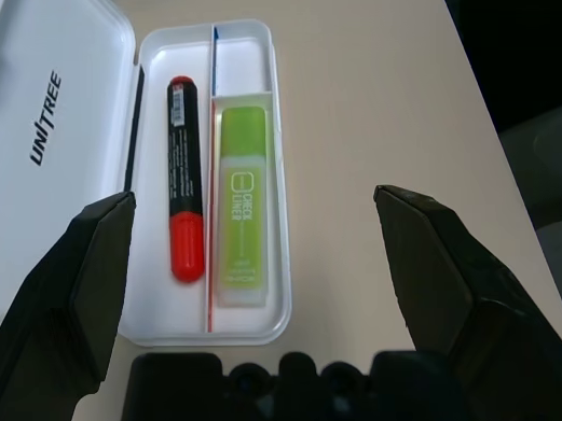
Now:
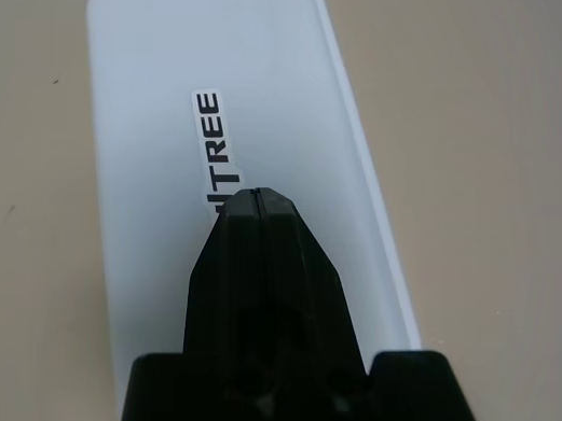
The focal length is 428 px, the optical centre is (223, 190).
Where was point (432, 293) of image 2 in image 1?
[313, 232]
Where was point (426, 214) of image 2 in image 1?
[317, 191]
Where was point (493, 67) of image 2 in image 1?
[368, 120]
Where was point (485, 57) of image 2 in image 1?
[364, 115]
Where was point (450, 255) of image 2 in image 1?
[326, 213]
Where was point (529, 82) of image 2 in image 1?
[385, 130]
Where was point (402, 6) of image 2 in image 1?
[325, 82]
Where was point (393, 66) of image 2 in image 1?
[313, 112]
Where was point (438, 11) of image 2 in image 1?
[344, 87]
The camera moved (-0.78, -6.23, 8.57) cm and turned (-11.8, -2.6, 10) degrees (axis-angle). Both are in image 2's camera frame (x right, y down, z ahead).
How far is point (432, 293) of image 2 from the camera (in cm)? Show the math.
In image 1: (313, 232)
Lens distortion: small
Without the rotation = (313, 232) rotated by (11.8, 2.6, -10) degrees = (332, 126)
Disparity in y = 126 − 293 = -167 px
Pixels from centre = 126 − 190 = -64 px
Depth = (focal length × move down − pixels from centre × move ahead) ÷ disparity = (428 × (-6.23) − (-64) × 8.57) ÷ (-167) = (-2666.44 − (-548.48)) ÷ (-167) = -2117.96 ÷ (-167) = 12.7 cm
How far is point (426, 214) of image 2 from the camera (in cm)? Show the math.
In image 1: (317, 191)
Lens distortion: small
Without the rotation = (317, 191) rotated by (11.8, 2.6, -10) degrees = (331, 83)
Disparity in y = 83 − 214 = -131 px
Pixels from centre = 83 − 190 = -107 px
Depth = (focal length × move down − pixels from centre × move ahead) ÷ disparity = (428 × (-6.23) − (-107) × 8.57) ÷ (-131) = (-2666.44 − (-916.99)) ÷ (-131) = -1749.45 ÷ (-131) = 13.4 cm
